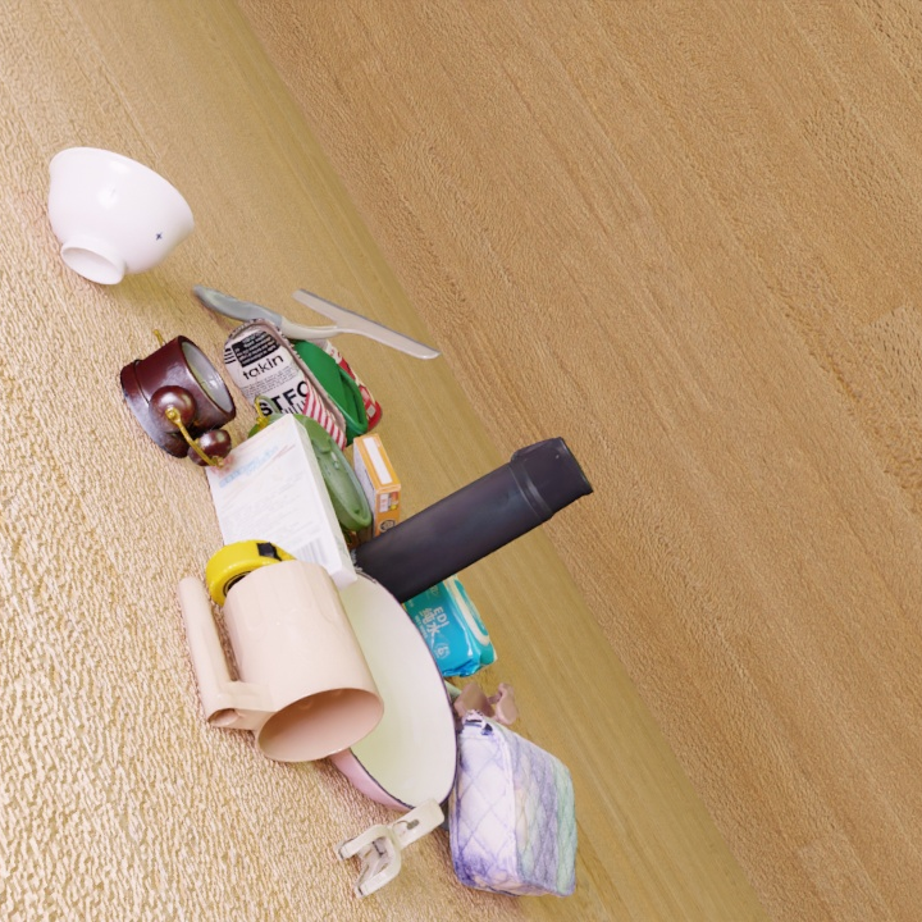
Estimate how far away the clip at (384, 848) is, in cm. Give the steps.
Edge pixels: (340, 858), (439, 804)
Real size ≈ 7.5 cm
Size in the image = √((439 − 340)² + (858 − 804)²) = 113 px
Focal length ≈ 1180 px
Distance from the camera = focal length × real size ÷ size in the image = 1180 × 7.5 ÷ 113 = 78.3 cm
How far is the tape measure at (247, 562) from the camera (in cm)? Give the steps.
Edge pixels: (212, 600), (288, 552)
Real size ≈ 6.1 cm
Size in the image = √((288 − 212)² + (600 − 552)²) = 90 px
Distance from the camera = focal length × real size ÷ size in the image = 1180 × 6.1 ÷ 90 = 80.0 cm
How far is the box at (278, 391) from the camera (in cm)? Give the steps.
Edge pixels: (248, 322), (341, 449)
Real size ≈ 15.6 cm
Size in the image = √((341 − 248)² + (449 − 322)²) = 157 px
Distance from the camera = focal length × real size ÷ size in the image = 1180 × 15.6 ÷ 157 = 117.2 cm
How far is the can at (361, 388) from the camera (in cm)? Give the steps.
Edge pixels: (324, 340), (378, 424)
Real size ≈ 12.3 cm
Size in the image = √((378 − 324)² + (424 − 340)²) = 100 px
Distance from the camera = focal length × real size ÷ size in the image = 1180 × 12.3 ÷ 100 = 145.1 cm
